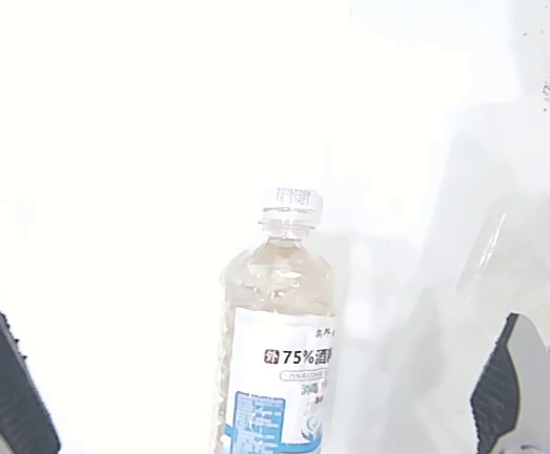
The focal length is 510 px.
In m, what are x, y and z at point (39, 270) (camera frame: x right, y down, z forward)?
(-0.151, 0.027, 0.314)

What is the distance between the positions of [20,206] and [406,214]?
0.240 meters

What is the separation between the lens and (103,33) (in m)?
0.307

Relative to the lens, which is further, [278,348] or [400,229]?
[400,229]

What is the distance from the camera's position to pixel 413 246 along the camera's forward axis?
0.311 m

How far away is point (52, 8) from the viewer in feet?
1.008

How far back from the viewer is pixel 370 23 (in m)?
0.305

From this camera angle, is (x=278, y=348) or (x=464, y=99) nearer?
(x=278, y=348)

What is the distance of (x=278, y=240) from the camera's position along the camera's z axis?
271 millimetres

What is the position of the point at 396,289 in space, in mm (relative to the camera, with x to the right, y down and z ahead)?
(75, 39, 312)

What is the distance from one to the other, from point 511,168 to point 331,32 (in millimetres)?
132

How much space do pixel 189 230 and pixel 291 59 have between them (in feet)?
0.383

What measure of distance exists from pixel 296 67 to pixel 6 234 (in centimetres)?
20.7

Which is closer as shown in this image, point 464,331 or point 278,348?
point 278,348

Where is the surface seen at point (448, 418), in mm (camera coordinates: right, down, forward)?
(113, 123, 315)

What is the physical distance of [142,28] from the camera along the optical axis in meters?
0.307

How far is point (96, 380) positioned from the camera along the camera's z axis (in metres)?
0.317

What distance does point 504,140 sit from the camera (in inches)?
12.07

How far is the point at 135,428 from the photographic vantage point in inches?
12.50

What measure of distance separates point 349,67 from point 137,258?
17.0 cm
